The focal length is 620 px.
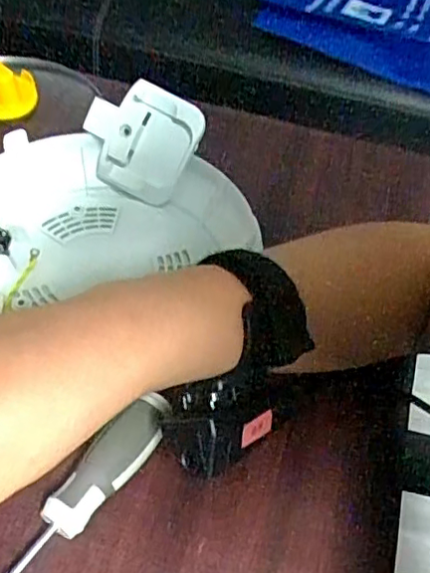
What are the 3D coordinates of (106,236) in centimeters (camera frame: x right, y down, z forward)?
(-7.9, -3.6, 44.9)

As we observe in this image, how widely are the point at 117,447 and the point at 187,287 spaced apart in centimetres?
10.2

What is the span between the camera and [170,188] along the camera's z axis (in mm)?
467

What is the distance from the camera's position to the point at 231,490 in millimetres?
312

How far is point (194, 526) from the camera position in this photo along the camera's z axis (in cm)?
30.9

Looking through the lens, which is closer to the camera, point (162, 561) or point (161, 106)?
point (162, 561)

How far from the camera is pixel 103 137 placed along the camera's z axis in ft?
1.523

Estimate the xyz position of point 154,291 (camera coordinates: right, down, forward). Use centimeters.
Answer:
(-2.4, 0.2, 24.8)

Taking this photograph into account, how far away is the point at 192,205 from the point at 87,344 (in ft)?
0.852

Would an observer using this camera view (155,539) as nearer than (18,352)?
No

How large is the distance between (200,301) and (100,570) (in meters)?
0.152

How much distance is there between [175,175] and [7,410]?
29.9 cm

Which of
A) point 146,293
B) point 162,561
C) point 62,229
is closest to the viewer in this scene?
point 146,293

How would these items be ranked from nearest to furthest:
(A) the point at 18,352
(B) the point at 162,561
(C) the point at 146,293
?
(A) the point at 18,352 < (C) the point at 146,293 < (B) the point at 162,561

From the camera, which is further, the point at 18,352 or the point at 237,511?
the point at 237,511

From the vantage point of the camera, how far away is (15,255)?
0.418 m

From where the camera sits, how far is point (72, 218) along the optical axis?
0.449 metres

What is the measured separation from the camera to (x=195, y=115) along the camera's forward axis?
464mm

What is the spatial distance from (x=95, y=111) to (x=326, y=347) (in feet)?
0.801

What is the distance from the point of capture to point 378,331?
1.187 feet

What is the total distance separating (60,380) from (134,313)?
1.67 inches

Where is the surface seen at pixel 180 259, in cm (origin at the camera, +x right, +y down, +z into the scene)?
(-2.4, -1.9, 43.6)

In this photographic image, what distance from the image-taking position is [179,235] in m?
0.457
